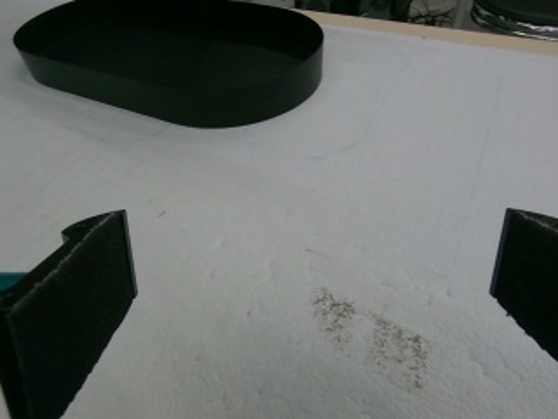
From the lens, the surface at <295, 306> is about 16.4 cm away.
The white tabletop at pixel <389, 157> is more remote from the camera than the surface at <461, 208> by 3.2 cm.
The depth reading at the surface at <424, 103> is 27.1 cm.
